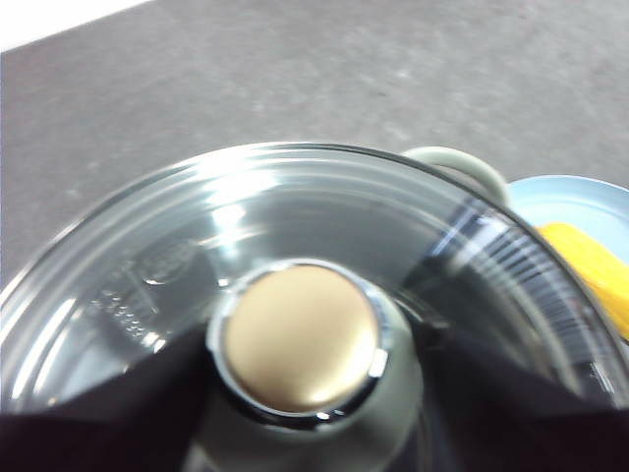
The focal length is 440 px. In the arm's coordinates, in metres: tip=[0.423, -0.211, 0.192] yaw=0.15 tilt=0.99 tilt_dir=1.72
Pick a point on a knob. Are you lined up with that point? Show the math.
Knob: pixel (300, 338)
Spot straight below the gripper: (321, 326)
Gap right in the picture ≈ -0.005 m
Gap up in the picture ≈ -0.011 m
Picture right, in the arm's axes = (cos(yaw), sin(yaw)) = (cos(0.15), sin(0.15)) = (0.989, 0.149)
Picture up, in the arm's axes = (-sin(yaw), cos(yaw)) = (-0.149, 0.989)
Move = gap right × picture right + gap up × picture up = -0.005 × (0.989, 0.149) + (-0.011) × (-0.149, 0.989) = (-0.003, -0.012) m
New position = tip + move = (0.423, -0.211) + (-0.003, -0.012) = (0.420, -0.223) m
Distance to move = √((-0.003)² + (-0.012)²) = 0.012 m
Lined up (within 0.02 m)? 0.012 < 0.02, so yes
